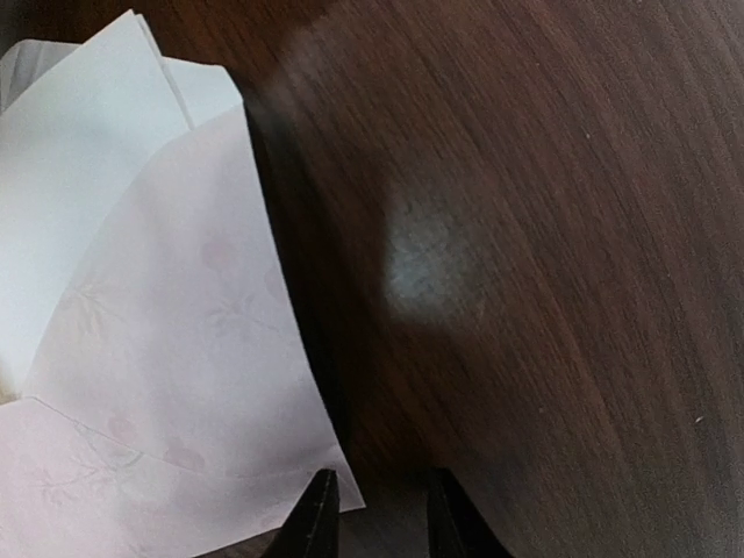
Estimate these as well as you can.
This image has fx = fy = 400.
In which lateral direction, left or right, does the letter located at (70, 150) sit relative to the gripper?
left
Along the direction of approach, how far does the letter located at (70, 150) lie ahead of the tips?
2.6cm
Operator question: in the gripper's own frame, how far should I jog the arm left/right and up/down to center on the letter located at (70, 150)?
8.7cm to the left, 8.6cm up
